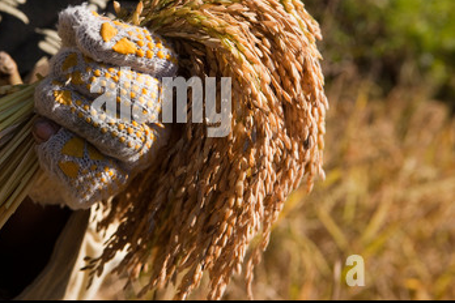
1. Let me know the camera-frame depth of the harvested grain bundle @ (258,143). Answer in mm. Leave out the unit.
551
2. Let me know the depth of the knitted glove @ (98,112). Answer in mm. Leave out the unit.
543
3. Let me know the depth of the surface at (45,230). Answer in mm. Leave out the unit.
642
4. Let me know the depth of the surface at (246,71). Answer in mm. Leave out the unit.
538
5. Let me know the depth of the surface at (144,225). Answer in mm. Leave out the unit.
592
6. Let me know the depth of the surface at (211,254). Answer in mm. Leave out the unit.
563
